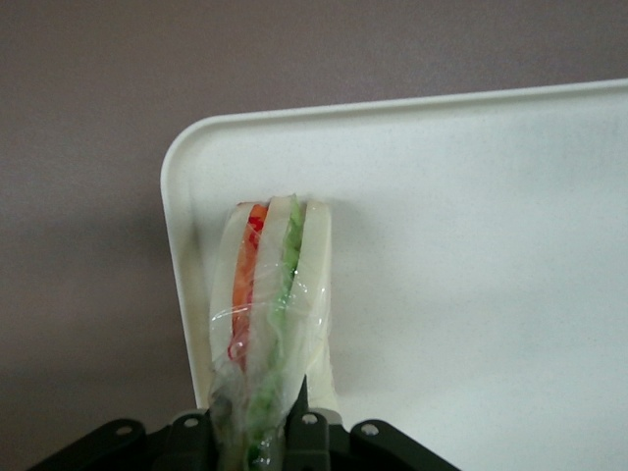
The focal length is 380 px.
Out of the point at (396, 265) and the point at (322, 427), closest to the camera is the point at (322, 427).
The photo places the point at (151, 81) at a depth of 20 centimeters.
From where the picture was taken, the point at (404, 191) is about 20 centimeters away.
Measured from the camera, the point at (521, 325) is 22 centimeters away.
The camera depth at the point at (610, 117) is 20 centimeters.
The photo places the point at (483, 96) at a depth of 19 centimeters.
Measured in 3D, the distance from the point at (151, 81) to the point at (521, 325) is 24 centimeters.
